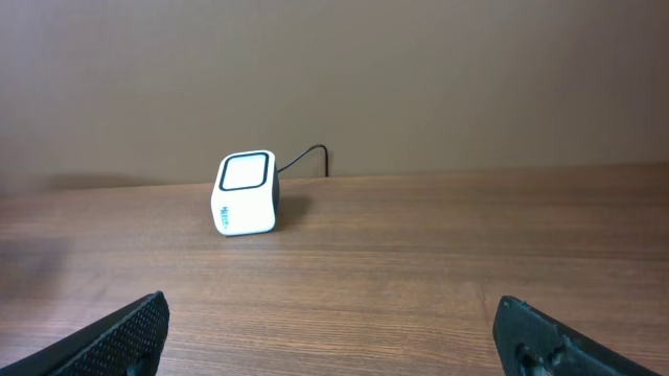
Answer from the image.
Q1. Lateral offset direction of the white barcode scanner relative to the TCP: left or right?
A1. Left

Q2. How far forward, along the gripper's axis, is the white barcode scanner from the tips of the jaws? I need it in cm.
A2. Approximately 35.8 centimetres

